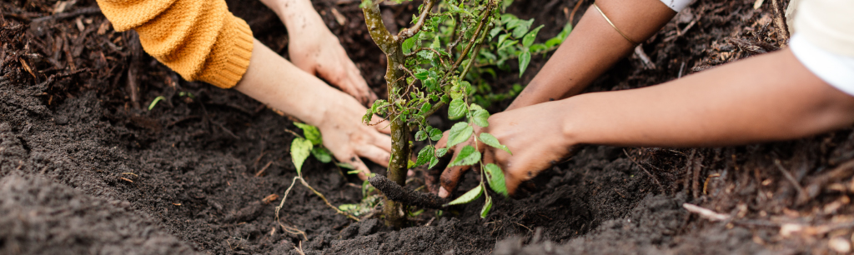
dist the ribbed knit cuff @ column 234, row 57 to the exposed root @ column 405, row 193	29.8 centimetres.
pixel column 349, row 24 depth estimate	83.1 centimetres.
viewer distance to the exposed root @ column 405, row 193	52.9 centimetres.
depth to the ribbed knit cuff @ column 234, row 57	62.4 centimetres.
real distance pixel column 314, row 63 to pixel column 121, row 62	26.7 centimetres.
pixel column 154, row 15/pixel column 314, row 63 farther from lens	Pixel column 314, row 63.
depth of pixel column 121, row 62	67.6 centimetres.
